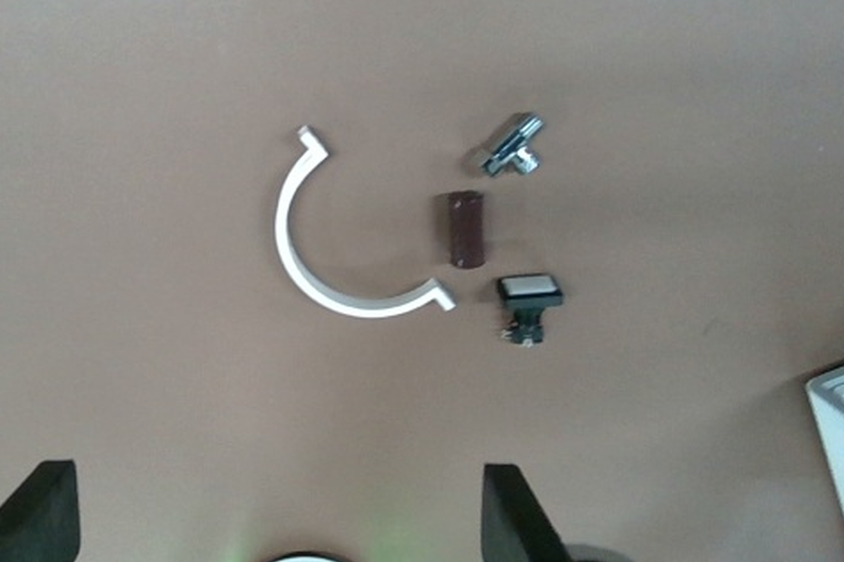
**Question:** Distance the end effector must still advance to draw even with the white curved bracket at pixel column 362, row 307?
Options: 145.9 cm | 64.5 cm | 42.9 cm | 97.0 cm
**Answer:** 42.9 cm

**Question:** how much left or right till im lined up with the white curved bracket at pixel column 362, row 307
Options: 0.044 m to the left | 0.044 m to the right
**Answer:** 0.044 m to the right

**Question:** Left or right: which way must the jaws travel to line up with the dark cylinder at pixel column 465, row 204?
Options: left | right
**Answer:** right

